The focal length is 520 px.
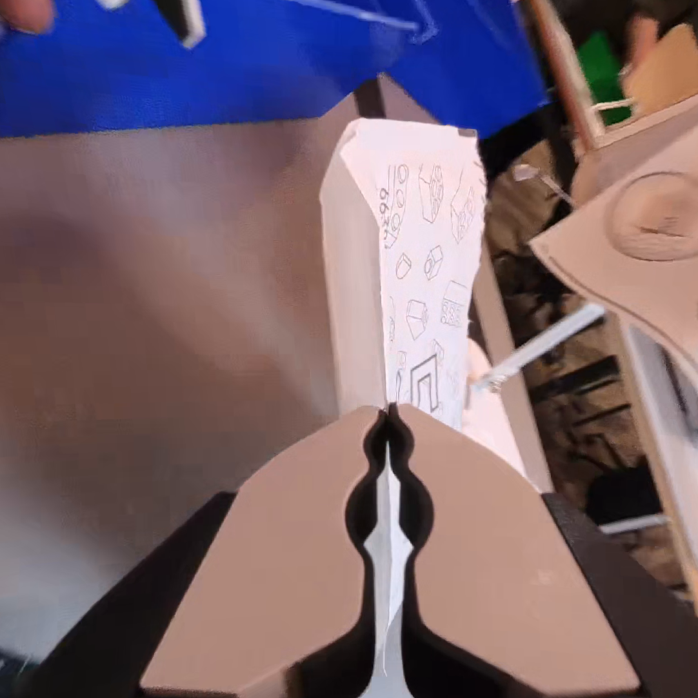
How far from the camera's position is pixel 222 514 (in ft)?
0.29

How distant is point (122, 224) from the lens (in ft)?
0.87

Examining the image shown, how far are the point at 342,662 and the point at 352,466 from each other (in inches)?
1.64

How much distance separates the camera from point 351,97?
19.95 inches

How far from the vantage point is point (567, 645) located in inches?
2.37

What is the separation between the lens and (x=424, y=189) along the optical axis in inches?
6.37

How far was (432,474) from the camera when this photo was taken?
97 millimetres

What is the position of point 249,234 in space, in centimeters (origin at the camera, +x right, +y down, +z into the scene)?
(-5.6, -6.1, 32.9)

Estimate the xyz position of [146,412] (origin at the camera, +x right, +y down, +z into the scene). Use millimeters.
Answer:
(-85, 30, 228)

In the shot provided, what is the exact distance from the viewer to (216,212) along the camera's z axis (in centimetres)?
31.7

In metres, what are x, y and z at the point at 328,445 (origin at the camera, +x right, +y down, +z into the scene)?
(-0.004, 0.021, 0.108)

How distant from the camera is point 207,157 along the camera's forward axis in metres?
0.33

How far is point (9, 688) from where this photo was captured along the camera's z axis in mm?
133
